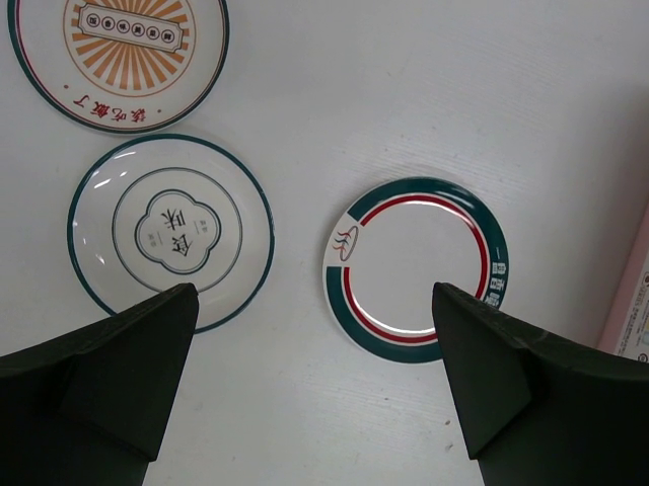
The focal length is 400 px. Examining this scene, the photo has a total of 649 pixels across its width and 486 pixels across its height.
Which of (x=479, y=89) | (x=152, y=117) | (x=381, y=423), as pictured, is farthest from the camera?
(x=381, y=423)

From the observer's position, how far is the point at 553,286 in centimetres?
39.8

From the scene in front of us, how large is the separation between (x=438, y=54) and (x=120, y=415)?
382mm

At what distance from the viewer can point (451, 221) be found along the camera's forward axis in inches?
15.05

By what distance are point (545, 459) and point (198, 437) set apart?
385 mm

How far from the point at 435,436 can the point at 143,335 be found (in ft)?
1.248

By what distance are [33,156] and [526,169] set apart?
0.457m

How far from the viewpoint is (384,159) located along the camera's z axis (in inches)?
14.68

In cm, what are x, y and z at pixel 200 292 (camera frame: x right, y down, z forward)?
(-11.9, 4.1, 37.0)

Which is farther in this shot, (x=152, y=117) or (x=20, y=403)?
(x=152, y=117)

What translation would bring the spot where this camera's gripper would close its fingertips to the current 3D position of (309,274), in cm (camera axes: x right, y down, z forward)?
(-1.1, 0.9, 23.0)

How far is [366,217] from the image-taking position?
37.3 cm

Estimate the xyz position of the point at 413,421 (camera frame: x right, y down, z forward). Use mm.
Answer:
(88, 177, 403)

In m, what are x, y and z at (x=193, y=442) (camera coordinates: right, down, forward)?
(-0.133, 0.192, 0.389)

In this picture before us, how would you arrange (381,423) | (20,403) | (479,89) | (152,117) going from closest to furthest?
(20,403), (152,117), (479,89), (381,423)

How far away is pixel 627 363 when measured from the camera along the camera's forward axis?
7.2 centimetres

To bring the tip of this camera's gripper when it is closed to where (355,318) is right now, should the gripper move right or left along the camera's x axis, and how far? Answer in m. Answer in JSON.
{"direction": "right", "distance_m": 0.033}

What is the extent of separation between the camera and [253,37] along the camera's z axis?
0.353 m

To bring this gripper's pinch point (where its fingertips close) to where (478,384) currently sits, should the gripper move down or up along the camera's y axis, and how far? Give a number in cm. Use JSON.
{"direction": "down", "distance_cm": 2.0}

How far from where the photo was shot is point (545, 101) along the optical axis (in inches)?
14.91

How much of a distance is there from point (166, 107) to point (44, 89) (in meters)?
0.103

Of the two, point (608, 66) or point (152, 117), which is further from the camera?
point (608, 66)

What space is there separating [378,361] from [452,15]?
336 millimetres

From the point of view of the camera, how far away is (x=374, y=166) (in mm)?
373

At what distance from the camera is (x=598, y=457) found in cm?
6.3

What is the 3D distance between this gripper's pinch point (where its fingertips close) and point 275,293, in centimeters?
23.4
